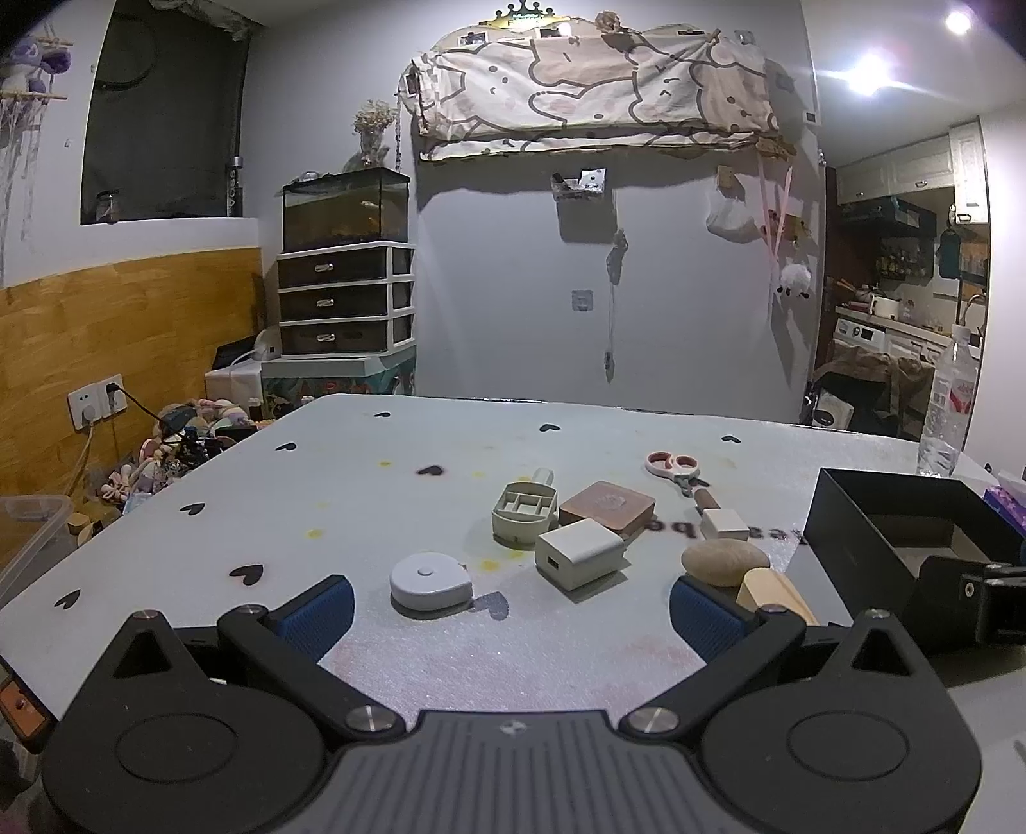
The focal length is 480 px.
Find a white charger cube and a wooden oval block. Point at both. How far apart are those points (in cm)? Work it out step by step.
White charger cube: at (582, 551), depth ≈ 33.1 cm
Wooden oval block: at (721, 562), depth ≈ 31.8 cm
Offset across the image ≈ 10.2 cm
Depth offset = 33.1 − 31.8 = 1.3 cm
Straight-line distance = √(offset across the image² + depth offset²) = √(10.2² + 1.3²) = 10.3 cm
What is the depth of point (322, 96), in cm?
105.3
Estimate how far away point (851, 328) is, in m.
2.396
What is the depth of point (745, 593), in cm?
29.2
